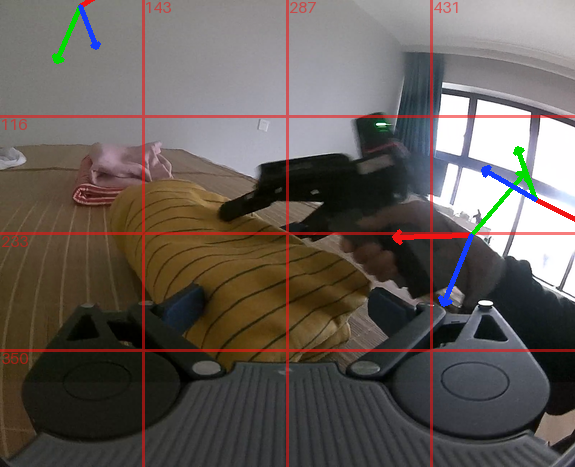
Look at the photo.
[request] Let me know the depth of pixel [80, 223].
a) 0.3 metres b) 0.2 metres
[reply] a)
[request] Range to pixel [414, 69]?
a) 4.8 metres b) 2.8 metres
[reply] b)
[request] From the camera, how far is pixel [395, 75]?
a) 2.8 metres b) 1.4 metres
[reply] a)
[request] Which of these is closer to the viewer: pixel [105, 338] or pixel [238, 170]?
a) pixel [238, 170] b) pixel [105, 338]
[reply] b)
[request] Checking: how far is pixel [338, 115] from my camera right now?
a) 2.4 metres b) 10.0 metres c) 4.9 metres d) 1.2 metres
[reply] a)
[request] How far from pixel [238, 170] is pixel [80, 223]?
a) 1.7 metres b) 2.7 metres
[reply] a)
